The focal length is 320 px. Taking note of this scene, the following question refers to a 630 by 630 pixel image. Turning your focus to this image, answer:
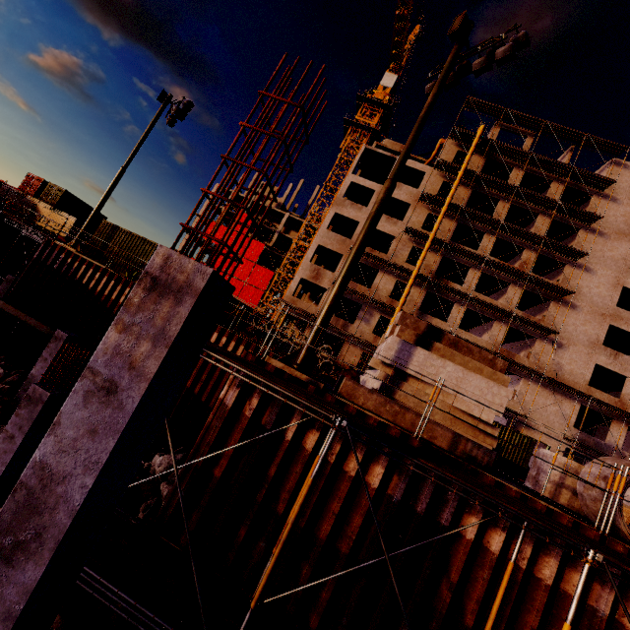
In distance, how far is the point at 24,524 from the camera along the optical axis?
2.55 meters

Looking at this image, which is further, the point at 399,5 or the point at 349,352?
the point at 399,5

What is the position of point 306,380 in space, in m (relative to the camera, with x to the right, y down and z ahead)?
(-0.19, 1.52, 7.34)

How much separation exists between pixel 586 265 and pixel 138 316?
129 ft

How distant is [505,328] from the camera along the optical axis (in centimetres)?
2975

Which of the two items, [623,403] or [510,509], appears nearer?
[510,509]

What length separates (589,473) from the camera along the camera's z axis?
23.6 feet

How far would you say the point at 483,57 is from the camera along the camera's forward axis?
356 inches

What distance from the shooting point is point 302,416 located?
682cm

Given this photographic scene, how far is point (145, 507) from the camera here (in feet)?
31.1

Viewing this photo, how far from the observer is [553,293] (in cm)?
2998

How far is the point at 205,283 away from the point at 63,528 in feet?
7.39

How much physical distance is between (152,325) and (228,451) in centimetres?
494

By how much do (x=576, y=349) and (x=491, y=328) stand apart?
279 inches

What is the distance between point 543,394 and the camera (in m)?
28.4

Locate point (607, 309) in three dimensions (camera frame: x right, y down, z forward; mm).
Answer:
(27222, -503, 29281)

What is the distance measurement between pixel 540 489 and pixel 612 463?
2.76 metres

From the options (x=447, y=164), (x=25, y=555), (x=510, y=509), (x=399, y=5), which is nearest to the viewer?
(x=25, y=555)

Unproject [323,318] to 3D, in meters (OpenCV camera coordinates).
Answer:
(0.21, 0.09, 7.91)

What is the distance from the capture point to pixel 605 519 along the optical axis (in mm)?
6219

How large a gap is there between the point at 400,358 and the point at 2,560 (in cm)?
919

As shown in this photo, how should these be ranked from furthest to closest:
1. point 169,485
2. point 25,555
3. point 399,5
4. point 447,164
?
point 399,5
point 447,164
point 169,485
point 25,555
